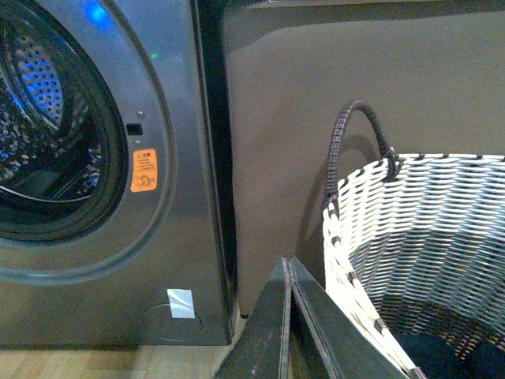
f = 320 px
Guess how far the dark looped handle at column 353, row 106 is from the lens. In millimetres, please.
307 millimeters
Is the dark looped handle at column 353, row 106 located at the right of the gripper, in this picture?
Yes
